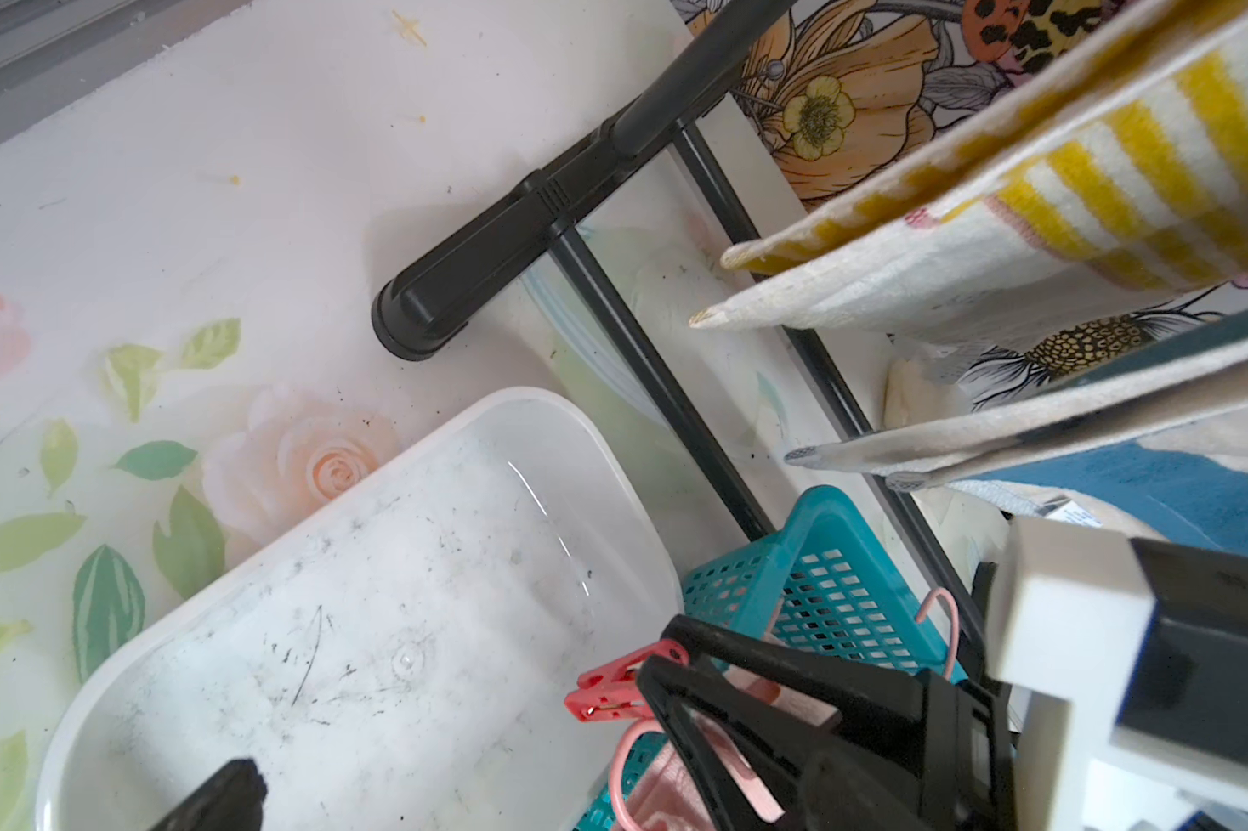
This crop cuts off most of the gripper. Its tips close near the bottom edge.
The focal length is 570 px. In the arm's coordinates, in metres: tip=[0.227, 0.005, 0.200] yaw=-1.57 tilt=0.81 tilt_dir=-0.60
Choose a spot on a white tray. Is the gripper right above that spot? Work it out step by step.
White tray: at (376, 661)
Spot straight below the gripper: (326, 655)
Error right in the picture ≈ 0.022 m
Error up in the picture ≈ -0.004 m
Picture right, in the arm's axes = (cos(yaw), sin(yaw)) = (cos(-1.57), sin(-1.57)) = (0.001, -1.000)
Picture up, in the arm's axes = (-sin(yaw), cos(yaw)) = (1.000, 0.001)
Move = error right × picture right + error up × picture up = 0.022 × (0.001, -1.000) + (-0.004) × (1.000, 0.001) = (-0.004, -0.022) m
New position = tip + move = (0.227, 0.005) + (-0.004, -0.022) = (0.223, -0.017) m
Length of the move = √((-0.004)² + (-0.022)²) = 0.022 m
Lined up (within 0.02 m)? 0.022 ≥ 0.02, so no
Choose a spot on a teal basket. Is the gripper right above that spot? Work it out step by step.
Teal basket: at (812, 583)
Spot straight below the gripper: (326, 655)
Error right in the picture ≈ 0.275 m
Error up in the picture ≈ 0.027 m
Picture right, in the arm's axes = (cos(yaw), sin(yaw)) = (cos(-1.57), sin(-1.57)) = (0.001, -1.000)
Picture up, in the arm's axes = (-sin(yaw), cos(yaw)) = (1.000, 0.001)
Move = error right × picture right + error up × picture up = 0.275 × (0.001, -1.000) + 0.027 × (1.000, 0.001) = (0.027, -0.275) m
New position = tip + move = (0.227, 0.005) + (0.027, -0.275) = (0.254, -0.270) m
Length of the move = √(0.027² + (-0.275)²) = 0.276 m
Lined up (within 0.02 m)? 0.276 ≥ 0.02, so no
